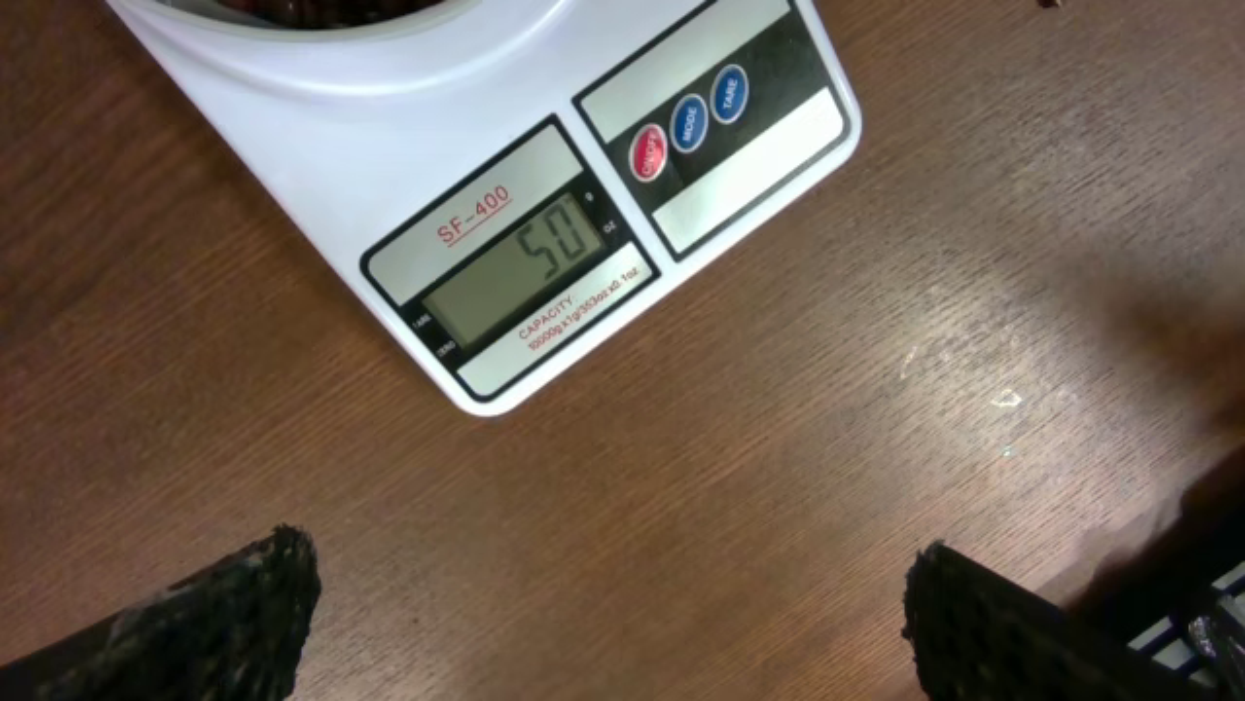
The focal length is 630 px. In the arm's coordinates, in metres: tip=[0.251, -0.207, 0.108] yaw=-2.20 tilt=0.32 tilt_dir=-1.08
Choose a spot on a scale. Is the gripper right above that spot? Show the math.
Scale: at (520, 154)
Spot straight below the gripper: (570, 392)
Offset right in the image ≈ -0.015 m
Offset up in the image ≈ 0.073 m
Image right, in the arm's axes = (cos(yaw), sin(yaw)) = (cos(-2.20), sin(-2.20)) = (-0.589, -0.808)
Image up, in the arm's axes = (-sin(yaw), cos(yaw)) = (0.808, -0.589)
Move = offset right * image right + offset up * image up = -0.015 * (-0.589, -0.808) + 0.073 * (0.808, -0.589) = (0.068, -0.031) m
New position = tip + move = (0.251, -0.207) + (0.068, -0.031) = (0.319, -0.238) m
Length of the move = sqrt(0.068^2 + (-0.031)^2) = 0.075 m
Lined up (within 0.02 m)? 0.075 >= 0.02, so no
